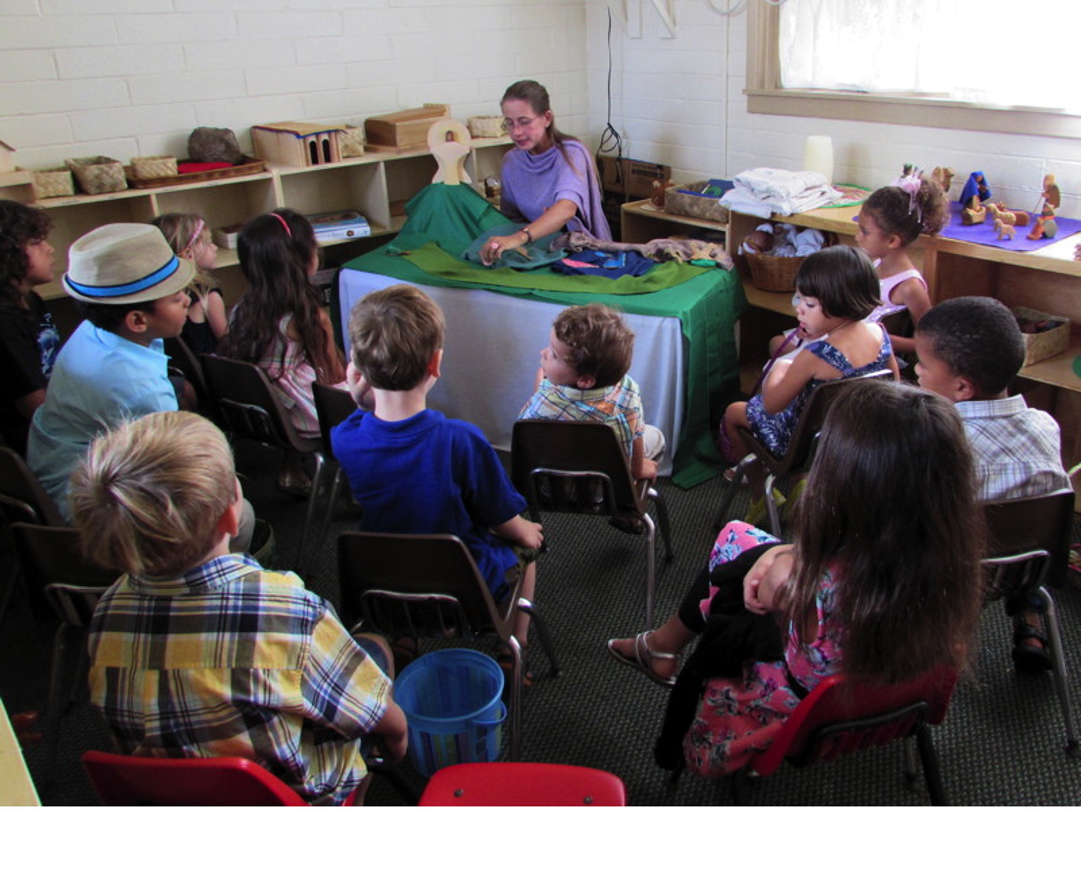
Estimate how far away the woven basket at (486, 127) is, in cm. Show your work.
Edge pixels: (467, 127), (504, 126)
Physical size ~ 17.8 cm
Apparent size = sqrt((504 - 467)**2 + (127 - 126)**2) = 37 px
Focal length ~ 850 px
Distance = focal length * physical size / apparent size = 850 * 17.8 / 37 = 408.9 cm
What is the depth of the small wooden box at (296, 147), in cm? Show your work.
Edge pixels: (251, 143), (341, 143)
Physical size ~ 38.7 cm
Apparent size = 341 - 251 = 90 px
Distance = focal length * physical size / apparent size = 850 * 38.7 / 90 = 365.5 cm
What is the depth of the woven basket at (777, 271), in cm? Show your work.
Edge pixels: (742, 255), (803, 261)
Physical size ~ 24.3 cm
Apparent size = sqrt((803 - 742)**2 + (261 - 255)**2) = 61 px
Distance = focal length * physical size / apparent size = 850 * 24.3 / 61 = 338.6 cm
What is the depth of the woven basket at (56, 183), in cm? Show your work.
Edge pixels: (32, 186), (73, 181)
Physical size ~ 15.7 cm
Apparent size = sqrt((73 - 32)**2 + (186 - 181)**2) = 41 px
Distance = focal length * physical size / apparent size = 850 * 15.7 / 41 = 325.5 cm
